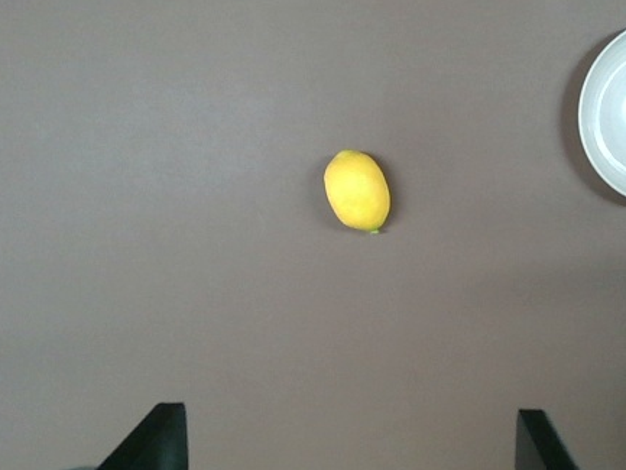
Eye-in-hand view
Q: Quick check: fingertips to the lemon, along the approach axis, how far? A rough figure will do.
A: 41 centimetres.
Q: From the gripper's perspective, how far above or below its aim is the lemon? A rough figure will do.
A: The lemon is 7 centimetres up.
